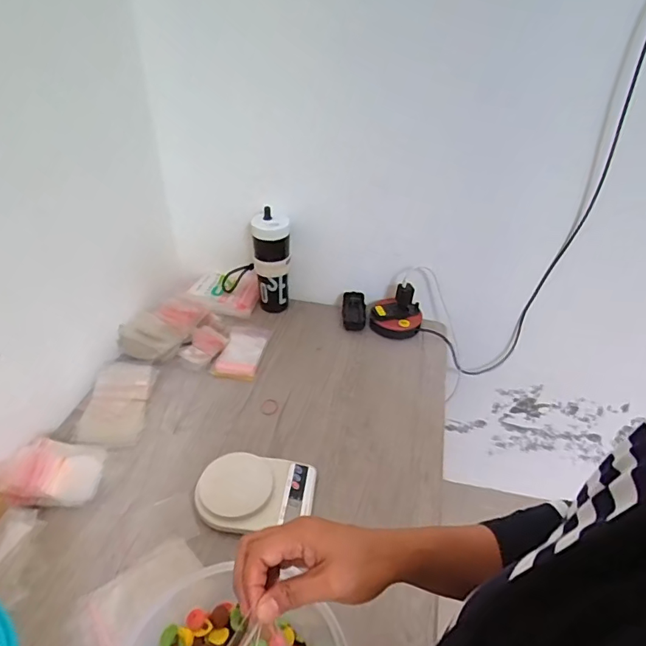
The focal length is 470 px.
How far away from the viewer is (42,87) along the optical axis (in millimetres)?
921

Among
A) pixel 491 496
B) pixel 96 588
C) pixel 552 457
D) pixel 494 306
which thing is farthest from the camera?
pixel 491 496

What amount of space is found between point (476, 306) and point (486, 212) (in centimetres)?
27.5

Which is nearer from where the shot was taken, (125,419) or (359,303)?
(125,419)

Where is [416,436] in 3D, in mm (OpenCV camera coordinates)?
(175, 212, 886)

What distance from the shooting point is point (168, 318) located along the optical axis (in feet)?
3.31

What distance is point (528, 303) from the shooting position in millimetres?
1117

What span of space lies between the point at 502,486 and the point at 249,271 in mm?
1036

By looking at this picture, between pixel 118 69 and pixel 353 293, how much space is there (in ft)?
2.17

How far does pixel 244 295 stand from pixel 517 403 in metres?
0.77

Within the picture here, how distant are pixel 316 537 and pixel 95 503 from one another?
0.52 m

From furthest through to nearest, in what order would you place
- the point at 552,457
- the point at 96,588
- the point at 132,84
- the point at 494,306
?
the point at 552,457 > the point at 494,306 > the point at 132,84 > the point at 96,588

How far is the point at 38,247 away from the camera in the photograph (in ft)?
3.59

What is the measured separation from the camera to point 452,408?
1332mm

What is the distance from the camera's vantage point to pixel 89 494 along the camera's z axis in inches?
29.03

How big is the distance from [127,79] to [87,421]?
0.63 m

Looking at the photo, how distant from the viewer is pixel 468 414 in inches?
52.47

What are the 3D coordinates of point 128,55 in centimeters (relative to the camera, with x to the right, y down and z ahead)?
(-34.6, -47.8, 84.4)

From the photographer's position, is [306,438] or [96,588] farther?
[306,438]

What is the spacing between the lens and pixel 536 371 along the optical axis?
1.21 metres

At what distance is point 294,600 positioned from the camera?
343mm

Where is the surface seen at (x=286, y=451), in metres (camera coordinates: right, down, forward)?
(-0.064, 0.223, 0.820)

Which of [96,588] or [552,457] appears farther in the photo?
[552,457]
